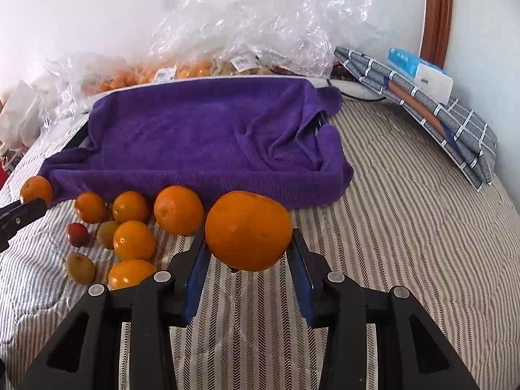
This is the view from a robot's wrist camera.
Pushing the purple towel at (219,136) to the big orange at (249,228) moves it, in depth from the camera, closer
Considering only the image's vertical axis, the way the big orange at (249,228) lies from the purple towel at (219,136) is down.
